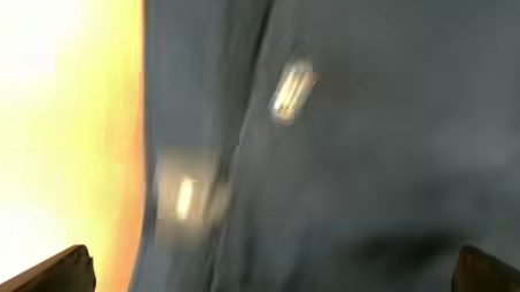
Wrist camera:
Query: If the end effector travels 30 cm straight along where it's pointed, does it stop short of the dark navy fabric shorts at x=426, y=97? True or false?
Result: False
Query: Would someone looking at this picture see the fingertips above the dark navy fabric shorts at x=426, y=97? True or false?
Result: False
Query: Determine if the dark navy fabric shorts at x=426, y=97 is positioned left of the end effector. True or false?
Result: False
